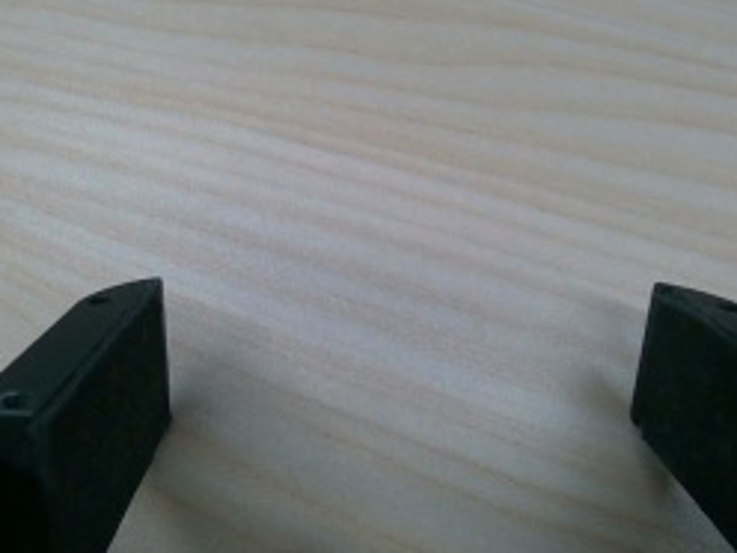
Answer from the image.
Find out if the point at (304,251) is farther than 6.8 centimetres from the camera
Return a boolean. True
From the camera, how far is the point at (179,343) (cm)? 10.8 centimetres
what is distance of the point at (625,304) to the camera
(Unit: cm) 11.5 centimetres
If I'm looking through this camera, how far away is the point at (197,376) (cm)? 10.5 centimetres
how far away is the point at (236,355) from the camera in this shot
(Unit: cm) 10.7 centimetres
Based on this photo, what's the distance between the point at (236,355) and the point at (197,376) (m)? 0.007 metres
